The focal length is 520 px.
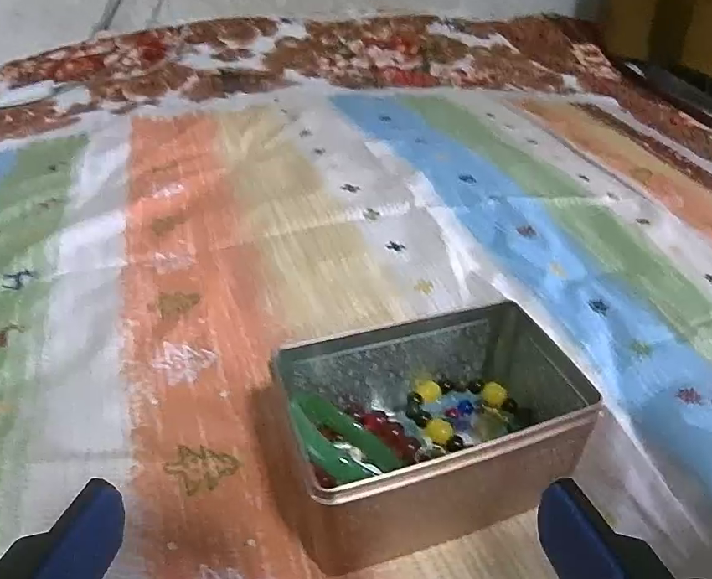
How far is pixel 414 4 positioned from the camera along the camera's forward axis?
1159 millimetres

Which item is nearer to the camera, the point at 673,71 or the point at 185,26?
the point at 185,26

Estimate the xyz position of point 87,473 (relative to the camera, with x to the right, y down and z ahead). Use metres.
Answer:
(-0.148, 0.099, 0.243)

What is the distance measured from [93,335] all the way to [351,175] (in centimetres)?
33.3

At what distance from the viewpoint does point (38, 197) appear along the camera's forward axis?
1.706 ft

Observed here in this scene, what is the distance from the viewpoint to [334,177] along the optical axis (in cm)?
56.1

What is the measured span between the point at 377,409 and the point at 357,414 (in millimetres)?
15

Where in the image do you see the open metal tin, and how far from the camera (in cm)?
[428, 509], 20.6 cm

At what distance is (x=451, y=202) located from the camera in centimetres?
52.8

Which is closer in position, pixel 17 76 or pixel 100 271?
pixel 100 271

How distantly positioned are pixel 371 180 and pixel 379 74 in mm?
484

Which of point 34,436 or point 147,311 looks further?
point 147,311

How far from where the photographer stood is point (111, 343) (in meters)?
0.333

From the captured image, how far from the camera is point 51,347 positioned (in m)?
0.326

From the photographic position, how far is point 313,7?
1089mm

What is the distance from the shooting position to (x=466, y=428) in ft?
0.942

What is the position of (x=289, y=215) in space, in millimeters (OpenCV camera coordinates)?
(-63, -71, 490)

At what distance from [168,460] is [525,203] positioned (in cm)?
45.0
